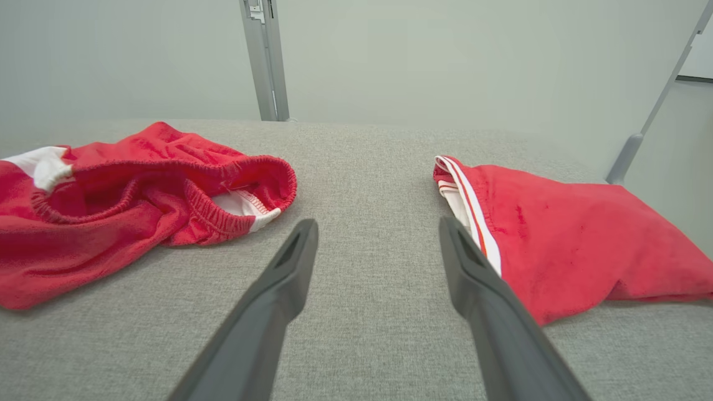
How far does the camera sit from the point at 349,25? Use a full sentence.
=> The point at 349,25 lies at roughly 67.3 centimetres from the camera.
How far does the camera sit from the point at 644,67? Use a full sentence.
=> The point at 644,67 lies at roughly 69.9 centimetres from the camera.
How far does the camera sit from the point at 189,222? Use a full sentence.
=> The point at 189,222 lies at roughly 23.5 centimetres from the camera.
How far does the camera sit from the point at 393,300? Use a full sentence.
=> The point at 393,300 lies at roughly 20.6 centimetres from the camera.
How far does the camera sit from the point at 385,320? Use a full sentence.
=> The point at 385,320 lies at roughly 19.6 centimetres from the camera.
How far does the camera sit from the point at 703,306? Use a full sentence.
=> The point at 703,306 lies at roughly 20.9 centimetres from the camera.
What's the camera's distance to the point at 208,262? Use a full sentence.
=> The picture puts the point at 208,262 at a depth of 22.6 centimetres.
